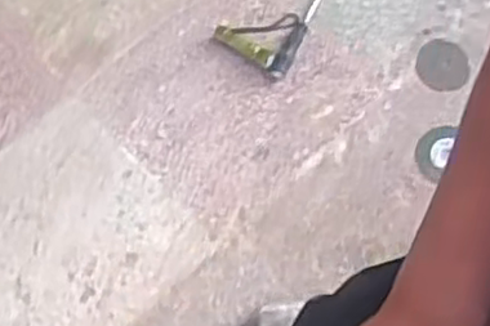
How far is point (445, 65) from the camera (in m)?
1.61
